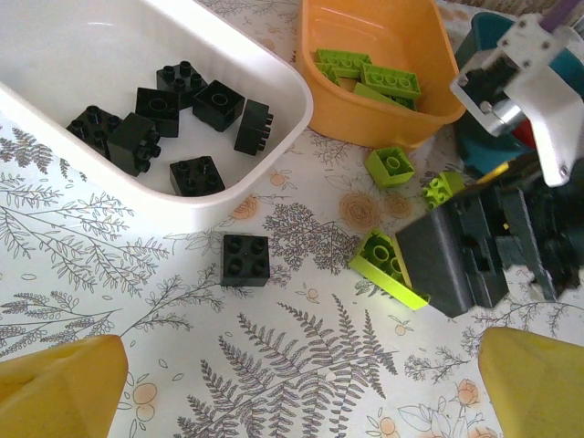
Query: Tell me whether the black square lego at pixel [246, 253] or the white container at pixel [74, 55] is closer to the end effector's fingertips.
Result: The black square lego.
